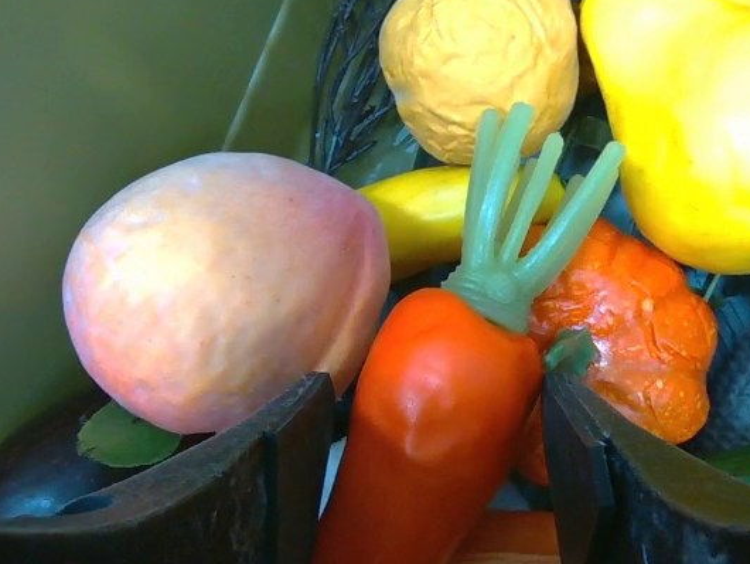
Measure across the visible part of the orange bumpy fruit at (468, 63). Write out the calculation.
Actual span ≈ 5.2 cm
Edges: (381, 63), (578, 63)
Apparent span = 578 - 381 = 197 px
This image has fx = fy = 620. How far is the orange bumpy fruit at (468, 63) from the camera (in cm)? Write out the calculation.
Distance from the camera = focal length * actual span / apparent span = 620 * 5.2 / 197 = 16.4 cm
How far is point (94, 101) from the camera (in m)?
0.146
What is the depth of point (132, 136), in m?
0.160
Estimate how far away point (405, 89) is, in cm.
16.2
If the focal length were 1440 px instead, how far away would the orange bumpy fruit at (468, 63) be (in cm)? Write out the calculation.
Distance from the camera = focal length * actual span / apparent span = 1440 * 5.2 / 197 = 38.0 cm
